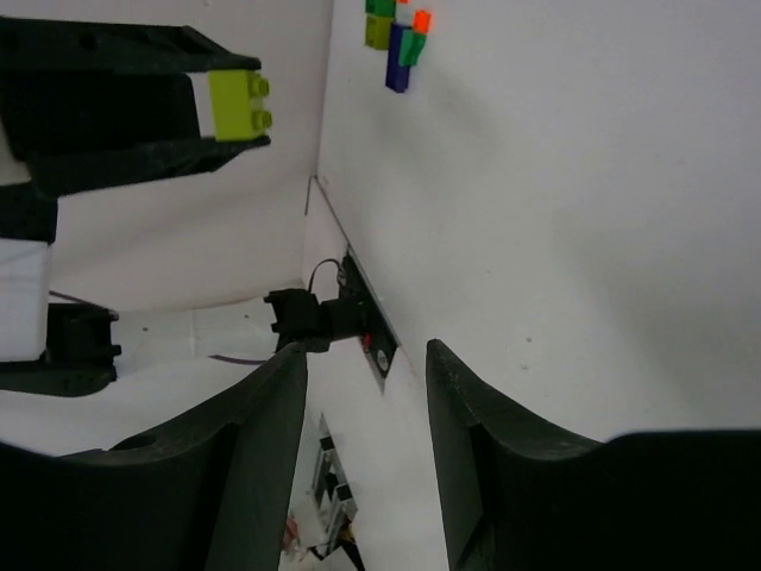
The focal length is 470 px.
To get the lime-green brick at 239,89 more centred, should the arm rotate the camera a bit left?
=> Yes
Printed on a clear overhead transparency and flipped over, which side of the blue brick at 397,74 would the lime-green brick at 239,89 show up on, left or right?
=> Right
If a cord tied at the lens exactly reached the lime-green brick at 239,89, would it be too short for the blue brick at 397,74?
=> Yes
